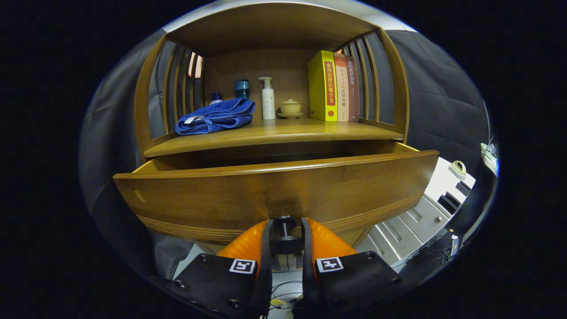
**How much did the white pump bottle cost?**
Can't tell from the photo.

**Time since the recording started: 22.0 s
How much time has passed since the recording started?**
22.0 seconds have passed since the recording started.

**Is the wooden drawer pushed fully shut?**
No, the drawer is pulled partly open.

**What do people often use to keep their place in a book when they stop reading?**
A bookmark.

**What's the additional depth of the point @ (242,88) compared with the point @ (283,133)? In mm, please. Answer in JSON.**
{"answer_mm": 206}

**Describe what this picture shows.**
A gripper with orange fingers is in front of a wooden cabinet with an open drawer and a shelf holding a blue cloth, a white pump bottle, a small lidded pot and some books.

